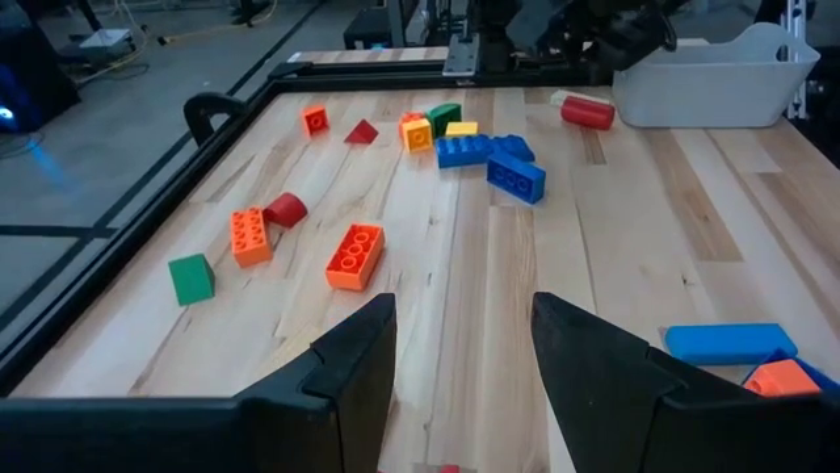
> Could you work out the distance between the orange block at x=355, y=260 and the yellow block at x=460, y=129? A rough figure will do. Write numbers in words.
Two hundred forty-six millimetres
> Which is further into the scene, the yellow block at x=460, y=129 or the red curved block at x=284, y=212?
The yellow block
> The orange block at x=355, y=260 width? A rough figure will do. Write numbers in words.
Thirty-seven millimetres
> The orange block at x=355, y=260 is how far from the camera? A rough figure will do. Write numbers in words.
Three hundred seventy millimetres
